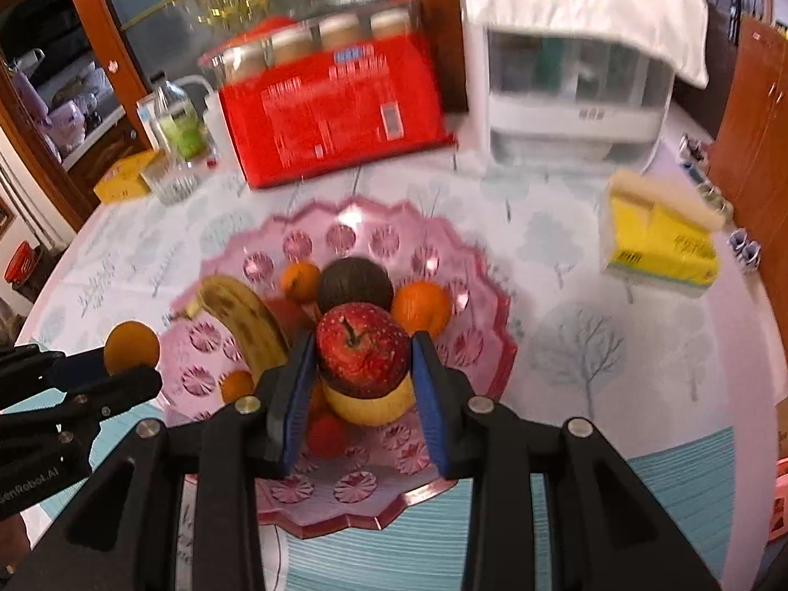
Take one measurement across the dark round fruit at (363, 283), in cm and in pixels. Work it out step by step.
Actual span ≈ 5.4 cm
Opposite edges: (317, 286), (391, 282)
Span in pixels = sqrt((391 - 317)^2 + (286 - 282)^2) = 74 px
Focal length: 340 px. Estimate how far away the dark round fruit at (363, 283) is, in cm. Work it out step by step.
Depth = focal length * actual span / span in pixels = 340 * 5.4 / 74 = 24.8 cm
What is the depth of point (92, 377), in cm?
13.2
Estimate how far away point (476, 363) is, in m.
0.209
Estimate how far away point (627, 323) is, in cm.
23.7
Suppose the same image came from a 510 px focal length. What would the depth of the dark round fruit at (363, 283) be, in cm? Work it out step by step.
Depth = focal length * actual span / span in pixels = 510 * 5.4 / 74 = 37.2 cm
